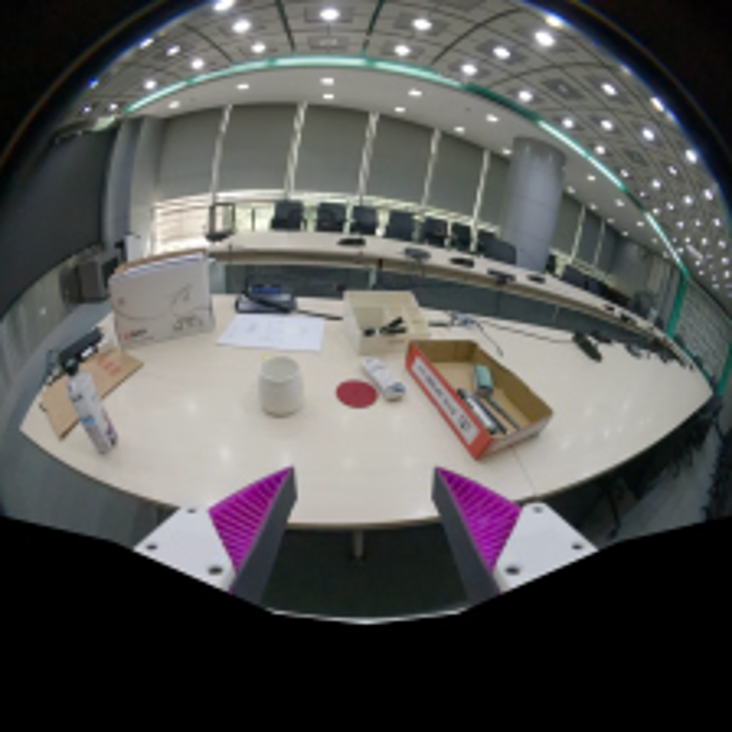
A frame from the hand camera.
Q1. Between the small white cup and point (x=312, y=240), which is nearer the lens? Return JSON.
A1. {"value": "small white cup"}

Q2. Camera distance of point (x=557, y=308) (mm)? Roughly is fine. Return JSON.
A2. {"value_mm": 2550}

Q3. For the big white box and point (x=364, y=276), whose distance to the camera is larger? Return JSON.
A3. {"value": "point (x=364, y=276)"}

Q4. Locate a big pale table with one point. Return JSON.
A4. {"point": [197, 432]}

